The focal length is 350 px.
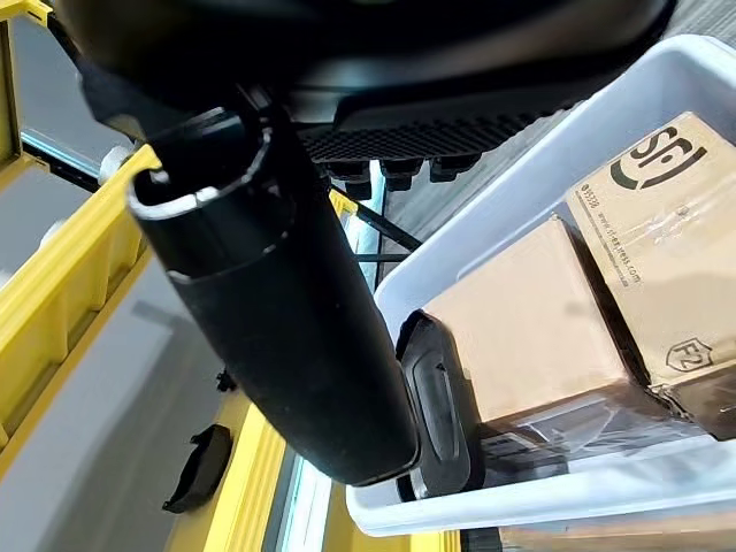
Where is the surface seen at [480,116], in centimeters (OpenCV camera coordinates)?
(1.9, -2.8, 5.9)

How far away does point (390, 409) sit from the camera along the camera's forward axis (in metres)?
0.083

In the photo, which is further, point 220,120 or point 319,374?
point 319,374

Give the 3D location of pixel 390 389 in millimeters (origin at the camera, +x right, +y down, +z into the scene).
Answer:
(5, 24, 81)

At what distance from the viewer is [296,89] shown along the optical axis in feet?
0.171

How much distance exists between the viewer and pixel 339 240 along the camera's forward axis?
6.6 cm

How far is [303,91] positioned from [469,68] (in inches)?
0.96

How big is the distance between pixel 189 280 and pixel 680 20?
1369 mm

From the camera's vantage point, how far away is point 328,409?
7.5 cm

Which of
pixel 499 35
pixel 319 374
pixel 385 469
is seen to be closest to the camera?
pixel 499 35

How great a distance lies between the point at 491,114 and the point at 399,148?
0.020 metres

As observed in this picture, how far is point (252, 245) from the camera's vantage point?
54 mm

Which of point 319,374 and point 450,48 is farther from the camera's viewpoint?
point 319,374

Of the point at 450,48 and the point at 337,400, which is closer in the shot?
the point at 450,48

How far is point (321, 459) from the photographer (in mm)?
86

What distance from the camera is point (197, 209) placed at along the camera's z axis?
4.9 cm

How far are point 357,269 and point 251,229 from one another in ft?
0.081

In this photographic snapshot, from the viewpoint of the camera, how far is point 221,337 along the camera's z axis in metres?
0.062

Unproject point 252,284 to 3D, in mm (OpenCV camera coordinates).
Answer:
(-19, 0, 56)

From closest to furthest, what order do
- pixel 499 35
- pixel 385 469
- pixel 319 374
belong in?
pixel 499 35, pixel 319 374, pixel 385 469

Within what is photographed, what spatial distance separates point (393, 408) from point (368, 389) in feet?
0.038

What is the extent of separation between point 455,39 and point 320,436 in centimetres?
7.8

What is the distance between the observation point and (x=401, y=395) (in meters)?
0.086
